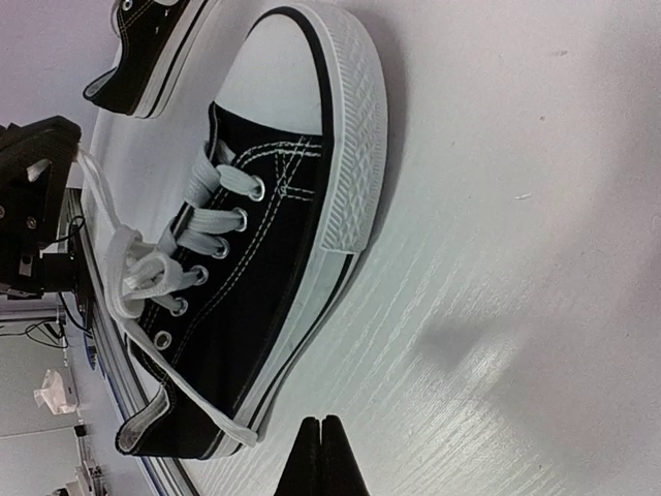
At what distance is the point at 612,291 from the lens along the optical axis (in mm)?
77

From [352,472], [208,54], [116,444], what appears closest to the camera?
[352,472]

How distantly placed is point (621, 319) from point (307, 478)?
0.304ft

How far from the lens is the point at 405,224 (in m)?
0.125

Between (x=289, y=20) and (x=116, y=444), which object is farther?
(x=116, y=444)

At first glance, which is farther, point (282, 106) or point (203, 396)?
point (203, 396)

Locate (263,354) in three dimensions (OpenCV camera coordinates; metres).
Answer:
(-0.024, 0.043, 0.138)

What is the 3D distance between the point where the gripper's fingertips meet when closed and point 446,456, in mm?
52

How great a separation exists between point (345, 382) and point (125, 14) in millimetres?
298

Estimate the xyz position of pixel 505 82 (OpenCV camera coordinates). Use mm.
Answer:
(60, -55, 98)

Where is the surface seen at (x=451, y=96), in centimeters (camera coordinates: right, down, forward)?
(4.5, -5.3, 11.1)

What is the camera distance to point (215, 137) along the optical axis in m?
0.134

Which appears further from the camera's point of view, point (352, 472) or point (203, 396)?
point (203, 396)

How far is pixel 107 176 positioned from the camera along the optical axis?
41.9 cm

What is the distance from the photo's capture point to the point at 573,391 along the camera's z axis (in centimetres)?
8.3

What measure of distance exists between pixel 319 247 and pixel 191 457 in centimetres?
15.0

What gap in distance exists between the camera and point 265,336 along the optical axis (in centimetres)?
13.6

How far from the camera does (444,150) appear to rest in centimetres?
11.4

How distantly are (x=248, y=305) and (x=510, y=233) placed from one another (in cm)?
10.1

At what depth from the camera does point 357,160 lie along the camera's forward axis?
0.375ft

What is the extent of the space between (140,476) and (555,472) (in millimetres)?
447

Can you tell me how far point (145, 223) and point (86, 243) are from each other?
27.9 centimetres

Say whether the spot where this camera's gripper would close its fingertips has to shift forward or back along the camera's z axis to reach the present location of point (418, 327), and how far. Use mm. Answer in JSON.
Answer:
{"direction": "forward", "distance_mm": 27}

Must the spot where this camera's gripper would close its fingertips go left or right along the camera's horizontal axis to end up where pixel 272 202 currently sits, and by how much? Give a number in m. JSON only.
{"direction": "left", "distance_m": 0.020}

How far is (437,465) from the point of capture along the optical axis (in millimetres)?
112

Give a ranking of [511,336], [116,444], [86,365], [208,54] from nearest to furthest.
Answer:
[511,336] < [116,444] < [208,54] < [86,365]

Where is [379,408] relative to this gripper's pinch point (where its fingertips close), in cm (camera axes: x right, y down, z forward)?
(2.0, 1.3, 3.7)
